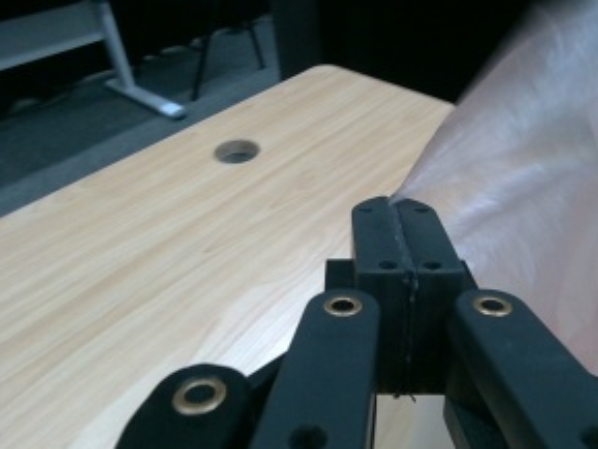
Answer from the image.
What's the depth to point column 141, row 243?

40.5 cm, roughly.

Give me the range from the camera to point column 145, row 100.

191.2 cm from the camera.

What is the depth value of point column 154, row 1?

I'd say 209.8 cm.

